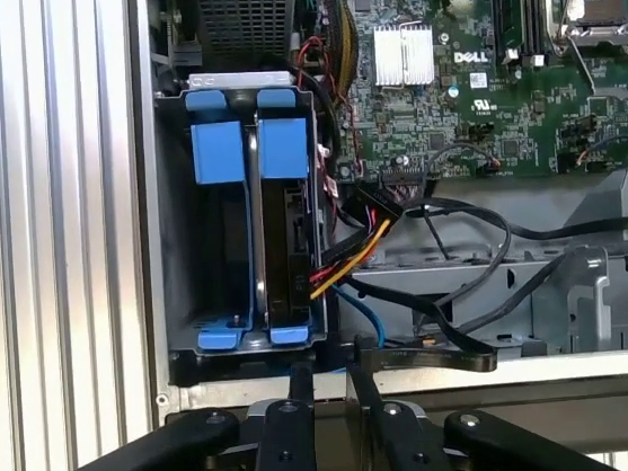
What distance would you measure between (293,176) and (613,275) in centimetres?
20.9

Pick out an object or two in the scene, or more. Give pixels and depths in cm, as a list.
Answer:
- disk (283,256): 20.2 cm

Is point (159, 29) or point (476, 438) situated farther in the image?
point (159, 29)

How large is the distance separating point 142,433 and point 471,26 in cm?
40.9

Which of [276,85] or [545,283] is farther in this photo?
[545,283]

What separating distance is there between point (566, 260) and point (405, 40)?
7.95 inches

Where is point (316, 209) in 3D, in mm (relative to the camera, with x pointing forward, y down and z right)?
(207, -12, 1)

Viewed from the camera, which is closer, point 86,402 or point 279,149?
point 279,149

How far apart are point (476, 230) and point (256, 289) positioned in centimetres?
21.6

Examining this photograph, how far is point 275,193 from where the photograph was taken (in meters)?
0.202

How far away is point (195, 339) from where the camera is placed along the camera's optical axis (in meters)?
0.195

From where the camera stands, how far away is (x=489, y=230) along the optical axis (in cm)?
35.9

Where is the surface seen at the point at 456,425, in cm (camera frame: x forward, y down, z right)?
(10.3, 4.4, 3.3)

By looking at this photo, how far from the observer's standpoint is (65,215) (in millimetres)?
339

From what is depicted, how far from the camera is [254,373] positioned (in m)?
0.187

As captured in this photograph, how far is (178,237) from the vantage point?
0.753ft

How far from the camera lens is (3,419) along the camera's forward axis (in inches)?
12.95

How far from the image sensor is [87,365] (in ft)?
1.108
